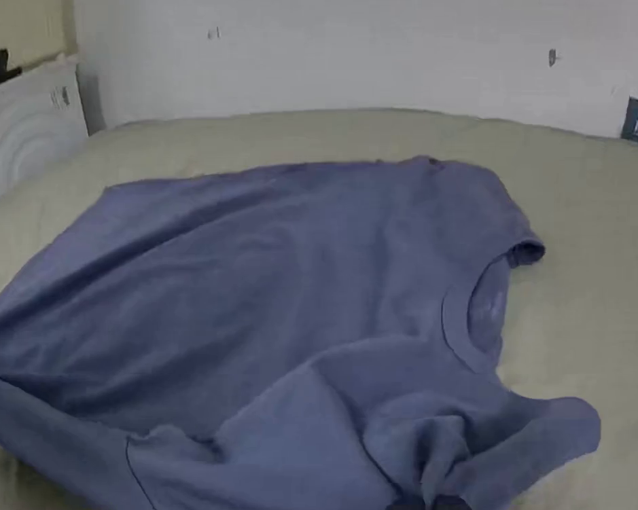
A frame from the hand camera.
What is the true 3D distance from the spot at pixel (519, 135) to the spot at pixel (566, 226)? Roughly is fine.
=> about 434 mm
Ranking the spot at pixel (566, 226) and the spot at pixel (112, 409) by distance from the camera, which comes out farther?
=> the spot at pixel (566, 226)
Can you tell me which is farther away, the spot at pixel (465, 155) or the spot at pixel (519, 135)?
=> the spot at pixel (519, 135)
